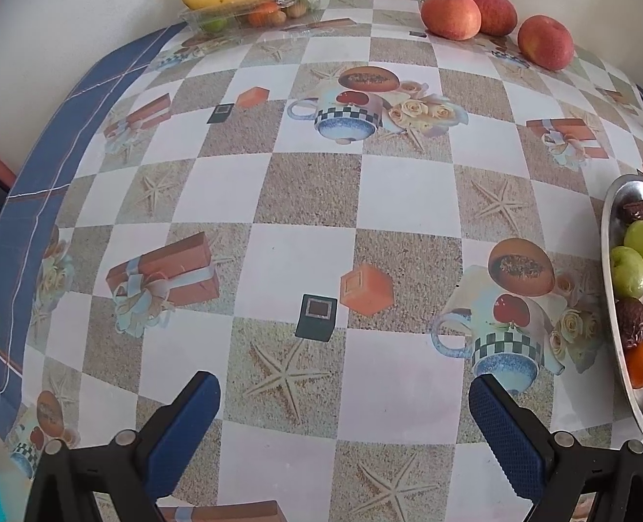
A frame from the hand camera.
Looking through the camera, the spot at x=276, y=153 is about 8.1 in away.
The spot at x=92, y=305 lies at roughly 7.0 in from the camera.
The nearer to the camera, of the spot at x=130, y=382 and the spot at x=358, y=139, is the spot at x=130, y=382.
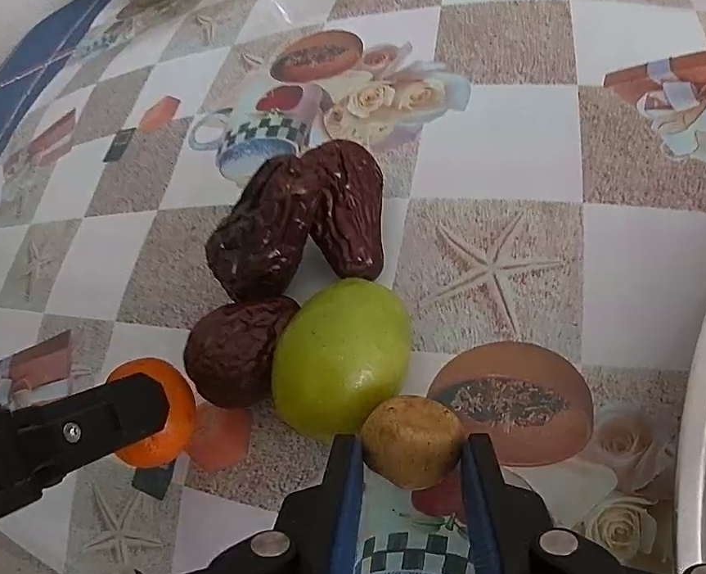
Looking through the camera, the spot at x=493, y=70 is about 7.8 in away.
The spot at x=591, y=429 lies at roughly 5.1 in from the camera.
